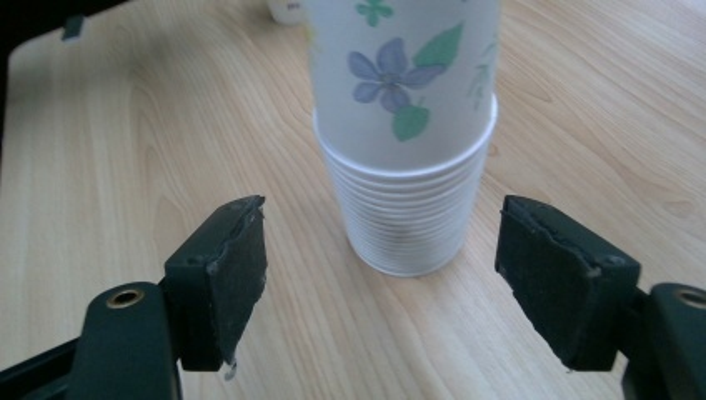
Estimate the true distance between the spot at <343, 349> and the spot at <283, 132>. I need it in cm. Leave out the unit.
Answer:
16.9
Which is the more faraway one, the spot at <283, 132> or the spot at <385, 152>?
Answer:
spot at <283, 132>
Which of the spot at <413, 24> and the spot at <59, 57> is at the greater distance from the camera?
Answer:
spot at <59, 57>
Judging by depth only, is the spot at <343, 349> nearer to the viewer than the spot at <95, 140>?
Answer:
yes
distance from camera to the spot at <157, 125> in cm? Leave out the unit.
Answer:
31.0
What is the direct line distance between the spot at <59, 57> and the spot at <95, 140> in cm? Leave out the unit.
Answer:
16.0
